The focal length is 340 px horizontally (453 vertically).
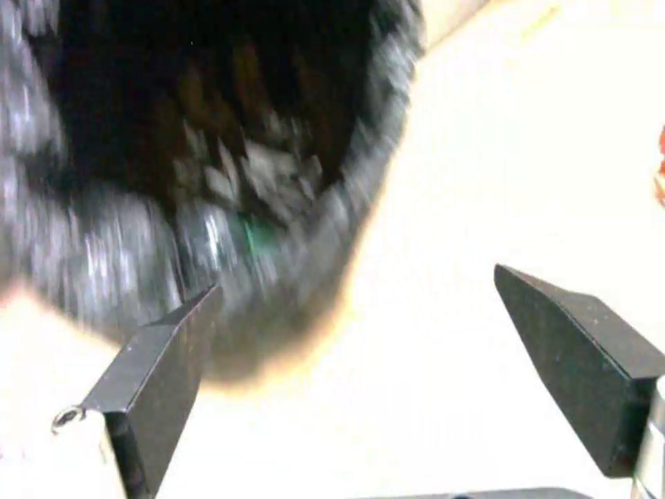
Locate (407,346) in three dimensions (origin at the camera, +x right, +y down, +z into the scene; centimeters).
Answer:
(9.5, 9.6, 43.1)

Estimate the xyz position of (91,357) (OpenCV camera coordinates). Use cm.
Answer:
(-36.5, 12.7, 51.4)

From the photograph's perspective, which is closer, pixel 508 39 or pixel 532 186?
pixel 532 186

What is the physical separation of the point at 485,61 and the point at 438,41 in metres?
0.156

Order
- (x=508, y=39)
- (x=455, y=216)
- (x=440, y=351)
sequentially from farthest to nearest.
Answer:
(x=508, y=39), (x=455, y=216), (x=440, y=351)

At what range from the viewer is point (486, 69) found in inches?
31.52

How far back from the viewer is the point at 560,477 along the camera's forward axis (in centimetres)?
32.5

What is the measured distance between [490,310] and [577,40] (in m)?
0.676

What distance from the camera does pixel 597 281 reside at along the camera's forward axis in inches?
17.18

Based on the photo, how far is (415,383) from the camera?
40.3cm

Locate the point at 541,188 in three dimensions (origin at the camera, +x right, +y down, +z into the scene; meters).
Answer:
(0.337, -0.069, 0.547)

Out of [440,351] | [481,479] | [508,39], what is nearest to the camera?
[481,479]

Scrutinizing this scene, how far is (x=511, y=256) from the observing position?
0.482 m

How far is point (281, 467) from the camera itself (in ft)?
1.231

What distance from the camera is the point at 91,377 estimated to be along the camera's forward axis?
48.8 cm

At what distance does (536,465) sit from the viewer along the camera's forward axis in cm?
33.3

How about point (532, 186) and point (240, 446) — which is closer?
point (240, 446)

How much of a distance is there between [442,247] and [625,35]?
2.193ft

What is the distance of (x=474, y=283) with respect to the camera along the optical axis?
468mm

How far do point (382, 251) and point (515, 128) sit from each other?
0.344m

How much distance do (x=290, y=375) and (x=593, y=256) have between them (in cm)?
42.4

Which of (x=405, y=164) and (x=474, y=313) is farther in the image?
(x=405, y=164)

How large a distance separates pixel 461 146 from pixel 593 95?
27.9 cm
